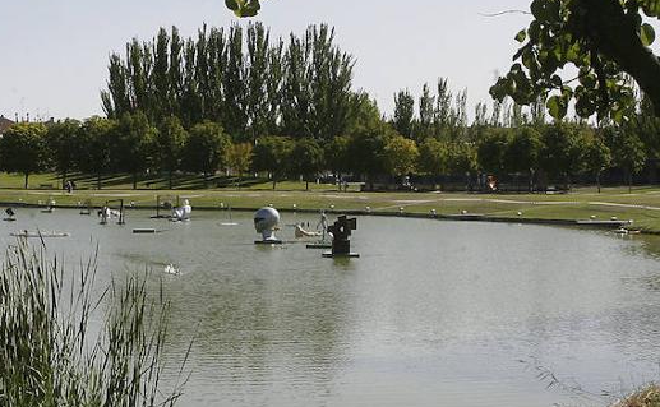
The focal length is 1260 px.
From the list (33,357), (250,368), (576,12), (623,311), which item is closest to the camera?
(576,12)

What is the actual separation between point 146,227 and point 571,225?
19775 millimetres

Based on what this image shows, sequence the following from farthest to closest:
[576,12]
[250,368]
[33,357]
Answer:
[250,368]
[33,357]
[576,12]

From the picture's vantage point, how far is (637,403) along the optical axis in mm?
16939

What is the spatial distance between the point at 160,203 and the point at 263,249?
30.3 meters

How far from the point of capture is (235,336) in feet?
80.0

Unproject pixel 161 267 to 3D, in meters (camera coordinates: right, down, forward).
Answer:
(-5.12, 1.94, 38.03)

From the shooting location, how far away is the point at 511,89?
6.49 metres

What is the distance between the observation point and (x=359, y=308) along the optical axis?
30.0 m

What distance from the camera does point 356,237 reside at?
53.7 metres

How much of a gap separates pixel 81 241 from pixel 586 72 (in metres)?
42.7

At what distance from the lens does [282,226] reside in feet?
203

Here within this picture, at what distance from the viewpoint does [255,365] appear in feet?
69.2

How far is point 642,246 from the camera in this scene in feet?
155

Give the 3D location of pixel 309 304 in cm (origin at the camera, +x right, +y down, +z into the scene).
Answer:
(-50, 243, 3042)

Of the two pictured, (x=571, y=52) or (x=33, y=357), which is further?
(x=33, y=357)

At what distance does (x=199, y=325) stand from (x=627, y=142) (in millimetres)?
52989

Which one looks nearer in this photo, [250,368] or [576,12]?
[576,12]

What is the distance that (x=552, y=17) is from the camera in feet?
20.6

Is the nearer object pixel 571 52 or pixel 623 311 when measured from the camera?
pixel 571 52

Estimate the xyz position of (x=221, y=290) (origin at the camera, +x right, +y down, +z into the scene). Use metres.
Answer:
(-2.83, 2.26, 32.75)

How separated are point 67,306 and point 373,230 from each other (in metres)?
36.7

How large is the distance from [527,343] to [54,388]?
14.9 meters
